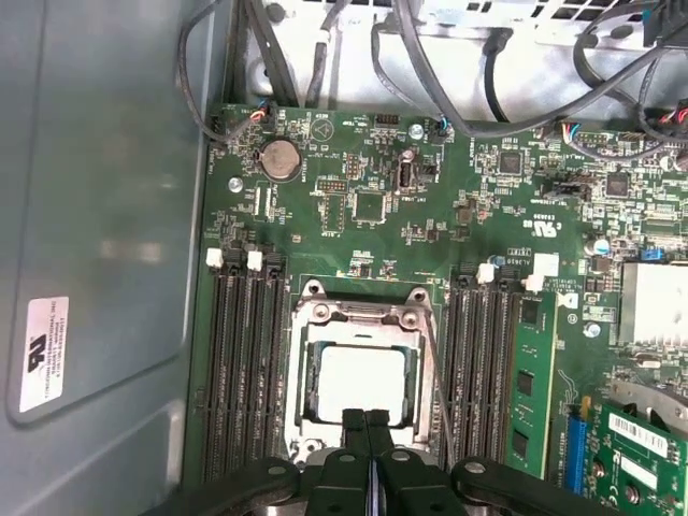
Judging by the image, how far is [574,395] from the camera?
224 millimetres

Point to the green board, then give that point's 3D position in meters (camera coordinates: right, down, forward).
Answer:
[355, 231], at (0.007, -0.017, 0.228)

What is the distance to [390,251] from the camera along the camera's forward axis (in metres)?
0.227

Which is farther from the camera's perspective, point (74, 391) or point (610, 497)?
point (610, 497)

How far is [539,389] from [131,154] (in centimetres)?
20.0

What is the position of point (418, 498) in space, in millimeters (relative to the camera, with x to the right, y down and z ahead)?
(17, 51, 92)

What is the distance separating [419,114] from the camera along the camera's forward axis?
0.790ft

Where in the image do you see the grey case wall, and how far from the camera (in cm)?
(108, 215), 14.5 cm

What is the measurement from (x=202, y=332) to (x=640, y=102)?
26.0cm

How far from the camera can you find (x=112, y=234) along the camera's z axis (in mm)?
148

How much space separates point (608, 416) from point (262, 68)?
25.4 centimetres

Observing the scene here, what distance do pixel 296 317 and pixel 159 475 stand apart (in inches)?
4.05

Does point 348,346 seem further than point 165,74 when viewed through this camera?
Yes

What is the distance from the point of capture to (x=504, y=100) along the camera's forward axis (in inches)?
9.52

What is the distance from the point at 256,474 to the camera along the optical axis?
104 mm

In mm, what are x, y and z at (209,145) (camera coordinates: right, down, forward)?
(-72, -63, 230)

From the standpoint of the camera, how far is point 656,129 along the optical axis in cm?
22.3

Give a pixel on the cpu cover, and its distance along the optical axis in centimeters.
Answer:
(360,315), 22.1 centimeters

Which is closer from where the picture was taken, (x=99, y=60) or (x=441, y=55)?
(x=99, y=60)

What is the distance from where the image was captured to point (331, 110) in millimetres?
244
